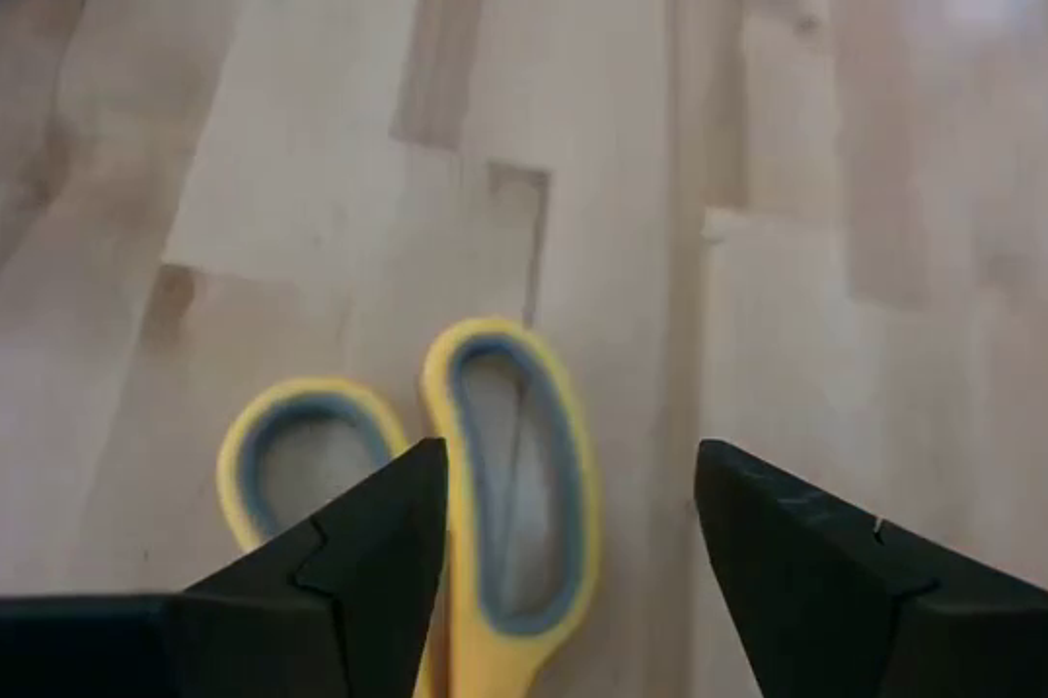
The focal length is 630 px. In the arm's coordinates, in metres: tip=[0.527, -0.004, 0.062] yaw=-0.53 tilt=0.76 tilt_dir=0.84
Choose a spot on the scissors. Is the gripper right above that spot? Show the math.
Scissors: pixel (505, 642)
Where the gripper would land: (545, 491)
Gap right in the image ≈ -0.008 m
Gap up in the image ≈ -0.029 m
Image right, in the arm's axes = (cos(yaw), sin(yaw)) = (cos(-0.53), sin(-0.53)) = (0.863, -0.506)
Image up, in the arm's axes = (-sin(yaw), cos(yaw)) = (0.506, 0.863)
Move = gap right × image right + gap up × image up = -0.008 × (0.863, -0.506) + (-0.029) × (0.506, 0.863) = (-0.022, -0.021) m
Target = tip + move = (0.527, -0.004) + (-0.022, -0.021) = (0.505, -0.025) m
Length of the move = √((-0.022)² + (-0.021)²) = 0.030 m
Lined up (within 0.02 m)? 0.030 ≥ 0.02, so no
